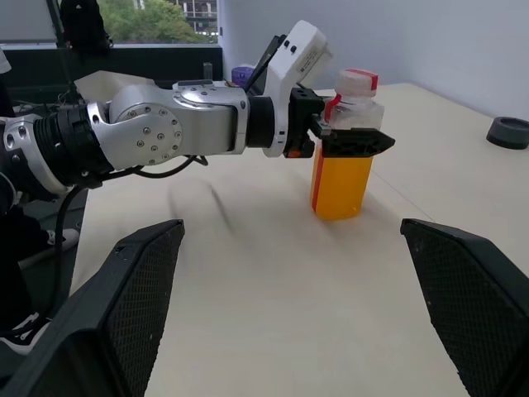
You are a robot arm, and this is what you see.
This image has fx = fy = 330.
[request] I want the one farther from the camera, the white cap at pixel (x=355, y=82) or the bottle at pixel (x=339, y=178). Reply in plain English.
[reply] The bottle is deeper.
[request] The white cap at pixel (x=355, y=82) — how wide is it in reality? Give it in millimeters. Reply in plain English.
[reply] 35 mm wide.
